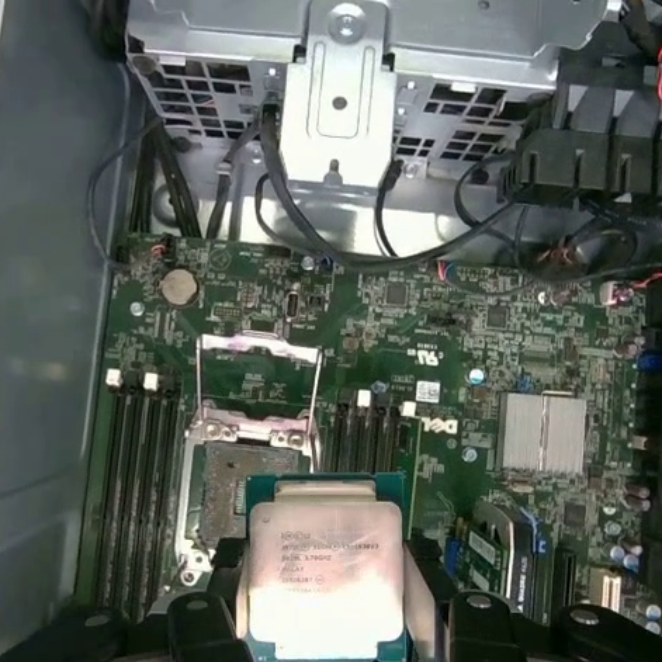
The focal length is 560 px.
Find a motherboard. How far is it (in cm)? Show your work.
Location: (481, 383)
Edges: (92, 426), (632, 439)
Size in pixels = √((632 - 92)² + (439 - 426)²) = 540 px
Real size ≈ 30.3 cm
Distance = focal length × real size / size in pixels = 560 × 30.3 / 540 = 31.4 cm
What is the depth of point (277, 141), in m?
0.25
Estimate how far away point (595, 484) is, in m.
0.31
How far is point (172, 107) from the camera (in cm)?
29.7
